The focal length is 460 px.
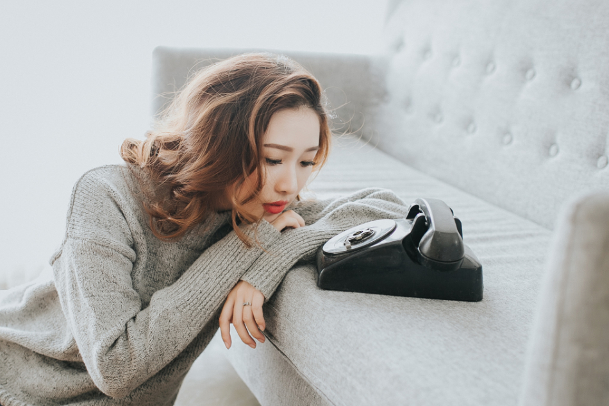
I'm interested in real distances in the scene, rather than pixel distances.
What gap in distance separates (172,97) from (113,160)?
427 millimetres

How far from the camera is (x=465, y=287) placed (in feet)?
2.28

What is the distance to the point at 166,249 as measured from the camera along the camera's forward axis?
857 mm

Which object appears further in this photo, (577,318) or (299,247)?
(299,247)

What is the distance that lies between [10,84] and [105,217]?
108 centimetres

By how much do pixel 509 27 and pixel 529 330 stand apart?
1.08 m

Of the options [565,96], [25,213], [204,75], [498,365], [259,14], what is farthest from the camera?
[259,14]

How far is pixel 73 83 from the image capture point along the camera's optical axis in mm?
1641

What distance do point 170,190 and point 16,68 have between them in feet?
3.47

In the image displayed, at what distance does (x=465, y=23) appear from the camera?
61.7 inches

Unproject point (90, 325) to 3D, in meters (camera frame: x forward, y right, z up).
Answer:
(0.69, -0.32, -0.18)

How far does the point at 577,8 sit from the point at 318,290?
107cm

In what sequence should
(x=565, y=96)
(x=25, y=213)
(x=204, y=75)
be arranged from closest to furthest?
(x=204, y=75), (x=565, y=96), (x=25, y=213)

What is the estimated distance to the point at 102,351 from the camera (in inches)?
26.2

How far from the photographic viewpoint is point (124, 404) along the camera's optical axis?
2.68ft

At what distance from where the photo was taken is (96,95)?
1699mm

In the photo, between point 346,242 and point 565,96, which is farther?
point 565,96

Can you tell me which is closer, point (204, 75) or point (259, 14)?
point (204, 75)

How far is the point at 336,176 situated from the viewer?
1.45 metres

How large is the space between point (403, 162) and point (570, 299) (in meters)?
1.44

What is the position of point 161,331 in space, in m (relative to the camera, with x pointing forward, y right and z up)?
(0.70, -0.22, -0.20)

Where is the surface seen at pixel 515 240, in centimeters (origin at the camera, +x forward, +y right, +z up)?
(111, 51, -9)

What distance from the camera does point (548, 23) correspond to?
4.21 ft
